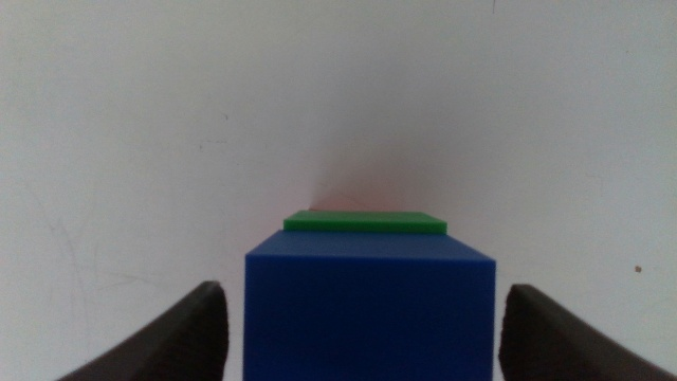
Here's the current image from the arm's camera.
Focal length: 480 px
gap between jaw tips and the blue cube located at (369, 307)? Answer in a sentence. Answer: The gap between the jaw tips and the blue cube located at (369, 307) is about 3 mm.
